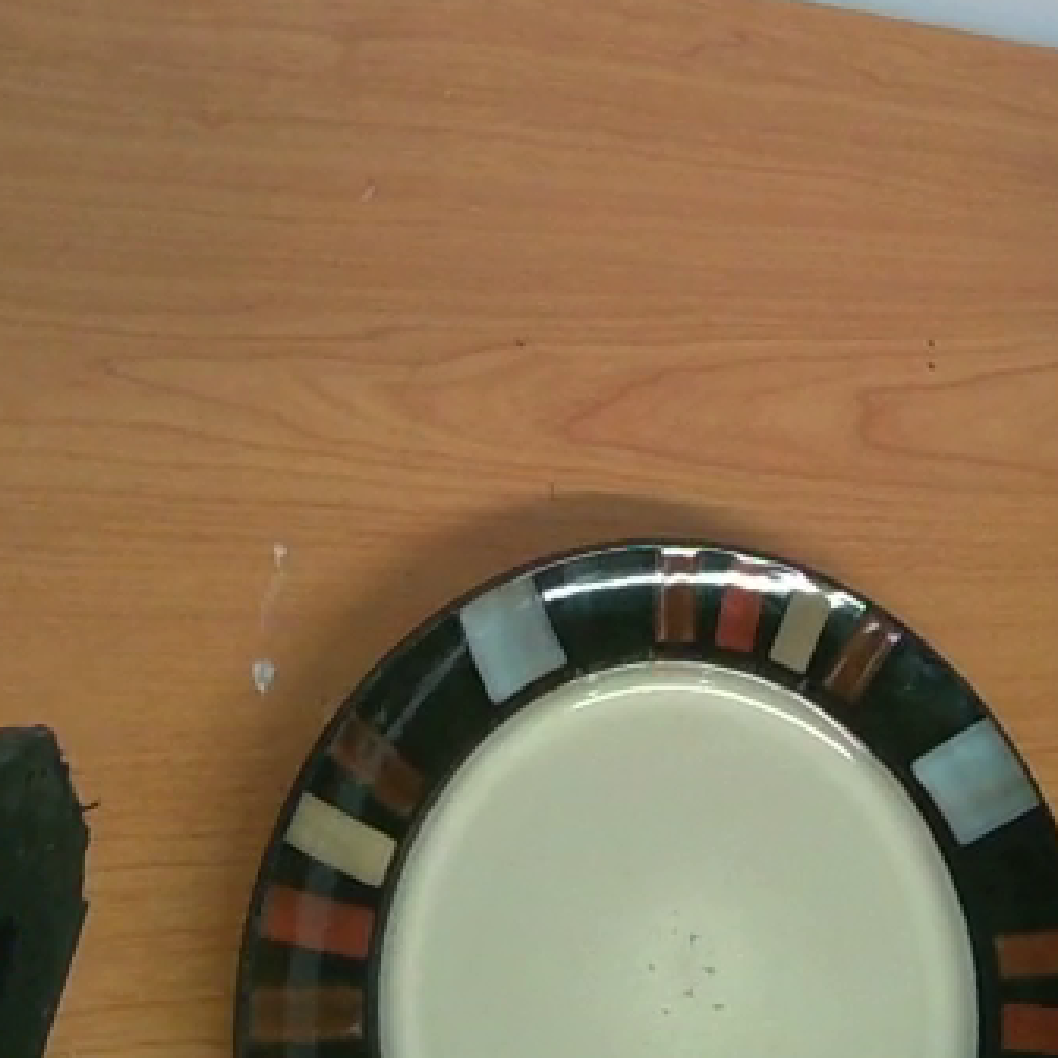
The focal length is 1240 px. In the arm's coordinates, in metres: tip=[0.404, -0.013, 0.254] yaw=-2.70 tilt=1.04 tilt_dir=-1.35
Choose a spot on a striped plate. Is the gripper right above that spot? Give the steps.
Striped plate: at (662, 829)
Where the gripper would land: (326, 1021)
Offset right in the picture: about 0.083 m
Offset up in the picture: about 0.047 m
Picture right, in the arm's axes = (cos(yaw), sin(yaw)) = (cos(-2.70), sin(-2.70)) = (-0.904, -0.427)
Picture up, in the arm's axes = (-sin(yaw), cos(yaw)) = (0.427, -0.904)
Move = offset right * picture right + offset up * picture up = 0.083 * (-0.904, -0.427) + 0.047 * (0.427, -0.904) = (-0.055, -0.078) m
New position = tip + move = (0.404, -0.013) + (-0.055, -0.078) = (0.349, -0.091) m
Distance to move = sqrt((-0.055)^2 + (-0.078)^2) = 0.095 m
Lined up (within 0.02 m)? 0.095 >= 0.02, so no
